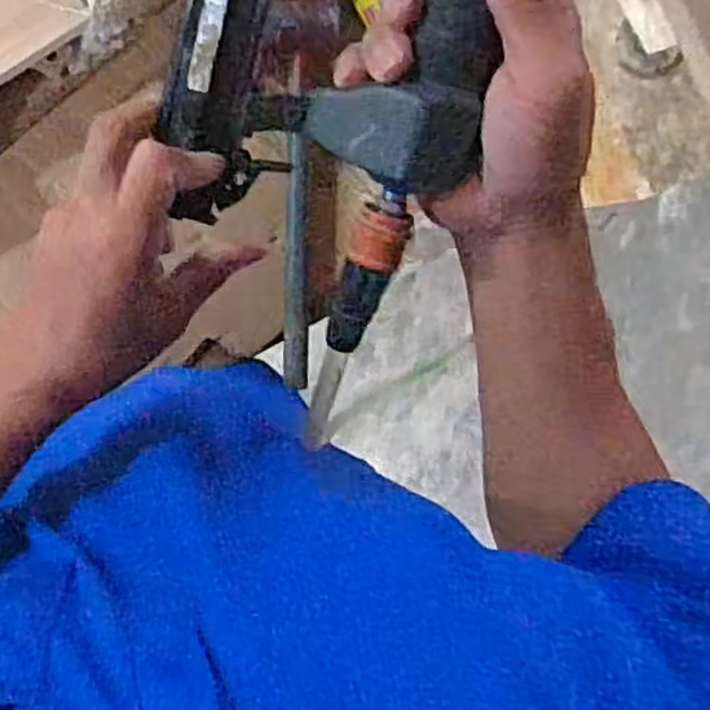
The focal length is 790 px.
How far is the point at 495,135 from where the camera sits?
0.354 m

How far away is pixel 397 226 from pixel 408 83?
66mm

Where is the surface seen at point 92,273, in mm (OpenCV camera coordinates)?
(-122, -38, 343)

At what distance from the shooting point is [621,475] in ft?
1.387

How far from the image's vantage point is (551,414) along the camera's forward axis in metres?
0.428

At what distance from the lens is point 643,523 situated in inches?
15.75

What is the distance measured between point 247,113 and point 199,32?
0.142 ft

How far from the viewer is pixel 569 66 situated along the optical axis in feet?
1.091

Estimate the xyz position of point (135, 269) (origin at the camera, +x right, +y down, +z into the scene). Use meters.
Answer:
(-0.102, -0.040, 0.346)

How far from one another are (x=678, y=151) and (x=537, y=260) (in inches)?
13.84

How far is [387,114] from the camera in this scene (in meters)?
0.346

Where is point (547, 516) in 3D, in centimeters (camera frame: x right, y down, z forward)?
(9.0, 8.1, 44.1)

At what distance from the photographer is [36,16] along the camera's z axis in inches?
21.58

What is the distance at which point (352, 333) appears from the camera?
0.410 meters

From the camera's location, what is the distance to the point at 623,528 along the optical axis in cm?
40.3
